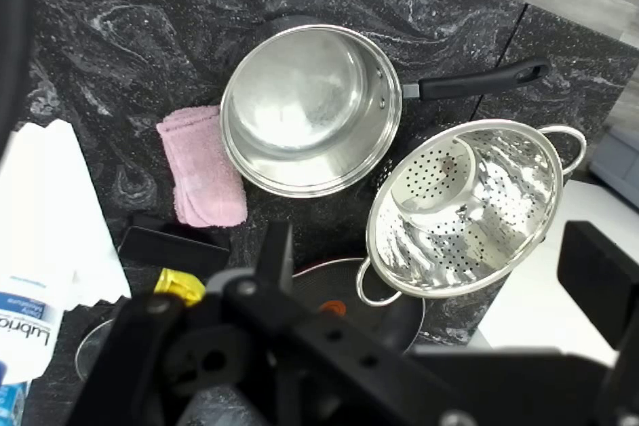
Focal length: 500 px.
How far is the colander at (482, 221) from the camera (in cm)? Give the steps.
Real size ~ 18.9 cm
Opposite edges: (388, 175), (534, 247)
Size in pixels = sqrt((534 - 388)**2 + (247 - 175)**2) = 163 px
Depth = focal length * real size / size in pixels = 500 * 18.9 / 163 = 58.0 cm
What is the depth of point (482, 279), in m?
0.63
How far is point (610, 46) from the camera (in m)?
0.65
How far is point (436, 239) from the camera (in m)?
0.65
